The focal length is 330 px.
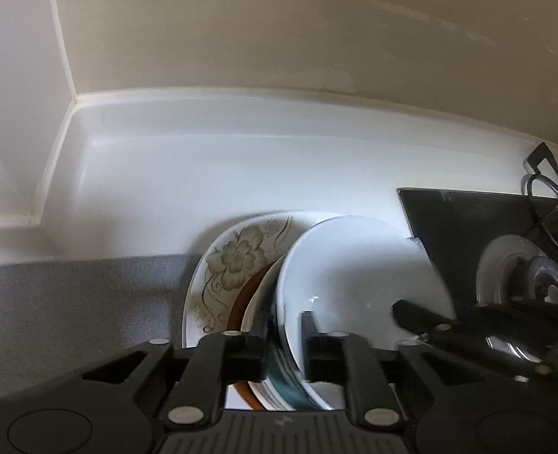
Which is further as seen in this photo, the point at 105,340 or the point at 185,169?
the point at 185,169

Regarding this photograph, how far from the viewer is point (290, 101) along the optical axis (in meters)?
0.355

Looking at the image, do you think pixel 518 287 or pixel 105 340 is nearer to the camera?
pixel 105 340

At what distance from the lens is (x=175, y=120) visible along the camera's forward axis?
0.348 metres

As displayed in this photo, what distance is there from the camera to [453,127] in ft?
1.352

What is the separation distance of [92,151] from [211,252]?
209 mm

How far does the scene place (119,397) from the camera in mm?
60

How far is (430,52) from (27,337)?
19.40 inches

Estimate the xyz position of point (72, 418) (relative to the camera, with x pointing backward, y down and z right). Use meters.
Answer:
(-0.050, 0.038, -0.042)

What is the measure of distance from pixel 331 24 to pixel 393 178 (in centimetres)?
19.9

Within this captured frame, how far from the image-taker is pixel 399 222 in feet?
1.189

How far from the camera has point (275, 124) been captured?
1.237ft

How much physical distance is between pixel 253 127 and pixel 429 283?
27.3cm

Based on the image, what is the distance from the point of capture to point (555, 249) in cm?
39.3

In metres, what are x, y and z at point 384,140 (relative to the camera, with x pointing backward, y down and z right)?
(-0.420, -0.115, 0.139)

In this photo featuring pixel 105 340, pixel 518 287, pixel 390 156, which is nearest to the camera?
pixel 105 340

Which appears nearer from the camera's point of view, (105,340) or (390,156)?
(105,340)

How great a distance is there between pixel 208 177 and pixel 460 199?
31.8cm

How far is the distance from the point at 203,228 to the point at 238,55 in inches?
6.92

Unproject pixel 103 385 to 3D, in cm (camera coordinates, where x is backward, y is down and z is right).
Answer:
(-6.4, 3.6, -4.1)

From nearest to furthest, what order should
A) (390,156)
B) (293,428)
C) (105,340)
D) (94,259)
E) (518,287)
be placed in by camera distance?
1. (293,428)
2. (105,340)
3. (94,259)
4. (518,287)
5. (390,156)

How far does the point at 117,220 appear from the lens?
0.300 m

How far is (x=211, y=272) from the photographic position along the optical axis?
0.255 meters
